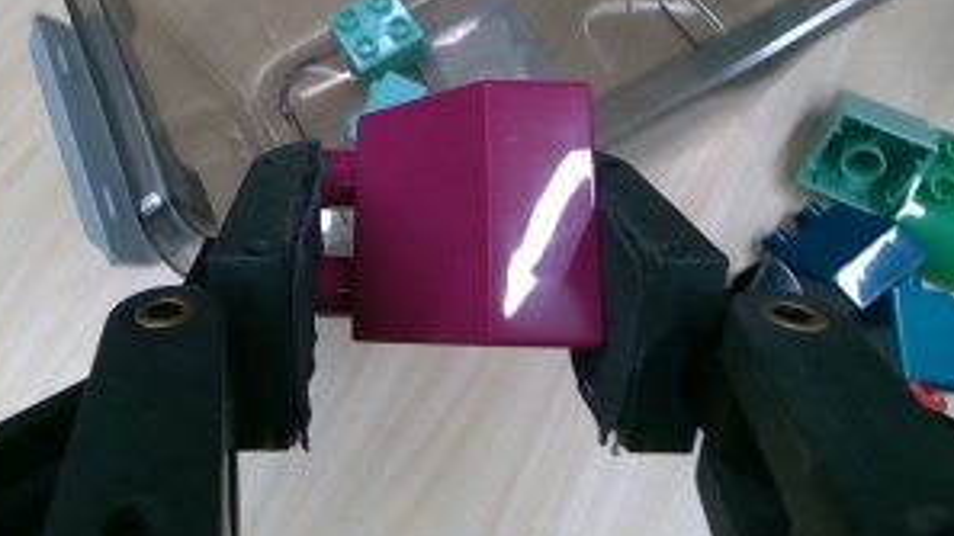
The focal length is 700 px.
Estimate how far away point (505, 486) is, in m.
0.251
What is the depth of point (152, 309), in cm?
7.3
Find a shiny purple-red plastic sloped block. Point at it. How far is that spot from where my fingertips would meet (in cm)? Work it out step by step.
Where the fingertips would meet: at (434, 213), depth ≈ 11.4 cm
Shiny purple-red plastic sloped block: at (477, 268), depth ≈ 8.9 cm
Ahead = object depth - fingertip depth = 8.9 - 11.4 = -2.5 cm
Right of the fingertips ≈ 0.3 cm
Down from the fingertips ≈ 0.5 cm
Total distance = √(ahead² + right² + down²) = √((-2.5)² + 0.3² + 0.5²) = 2.6 cm
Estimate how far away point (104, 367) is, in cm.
6.3
